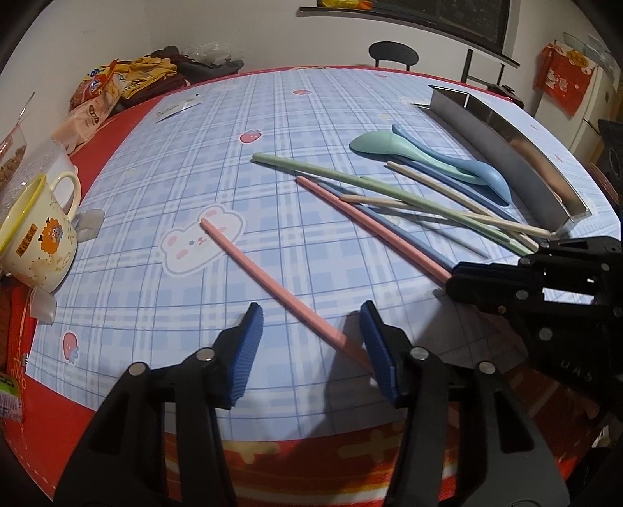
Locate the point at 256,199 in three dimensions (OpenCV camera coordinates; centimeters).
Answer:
(-4.3, -3.9, 18.0)

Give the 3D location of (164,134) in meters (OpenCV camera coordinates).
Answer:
(-0.213, -0.168, 0.270)

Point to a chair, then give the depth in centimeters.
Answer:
(393, 54), 80.1 centimeters

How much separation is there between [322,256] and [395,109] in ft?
0.908

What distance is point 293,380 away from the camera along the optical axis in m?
0.108

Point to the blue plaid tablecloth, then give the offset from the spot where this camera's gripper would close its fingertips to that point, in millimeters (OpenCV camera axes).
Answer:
(272, 116), offset (-50, -204, 138)

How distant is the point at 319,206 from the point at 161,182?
0.540 feet

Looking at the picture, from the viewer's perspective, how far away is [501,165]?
0.202 metres

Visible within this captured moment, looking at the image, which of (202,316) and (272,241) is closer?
(202,316)

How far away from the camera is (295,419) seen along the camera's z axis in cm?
9.6

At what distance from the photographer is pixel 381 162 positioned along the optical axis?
0.678 feet

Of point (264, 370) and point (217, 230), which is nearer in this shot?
point (264, 370)

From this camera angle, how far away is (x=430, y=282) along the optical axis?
0.451ft

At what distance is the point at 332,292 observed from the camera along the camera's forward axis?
0.136 meters

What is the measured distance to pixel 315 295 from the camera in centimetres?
13.5

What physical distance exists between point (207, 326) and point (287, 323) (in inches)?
1.85

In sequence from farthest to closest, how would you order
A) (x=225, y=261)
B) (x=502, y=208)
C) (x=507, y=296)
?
1. (x=502, y=208)
2. (x=225, y=261)
3. (x=507, y=296)

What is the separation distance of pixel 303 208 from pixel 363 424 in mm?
144

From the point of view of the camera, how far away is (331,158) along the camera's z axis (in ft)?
0.688

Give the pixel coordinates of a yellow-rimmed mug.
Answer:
(35, 233)
